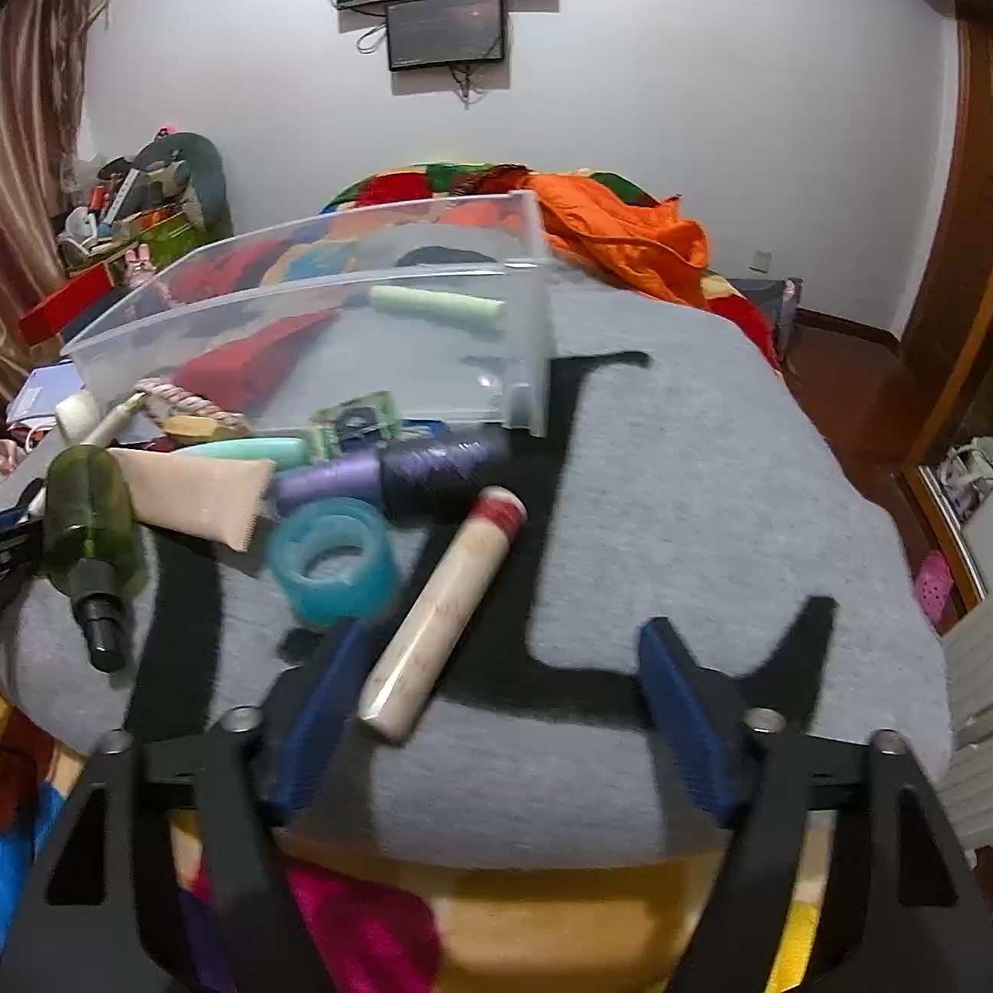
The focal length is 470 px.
Estimate the cream tube's real width, not how big it looks in the image.
Around 0.015 m.

Where along the depth axis is the cream tube, counting from the camera?
Around 0.125 m.

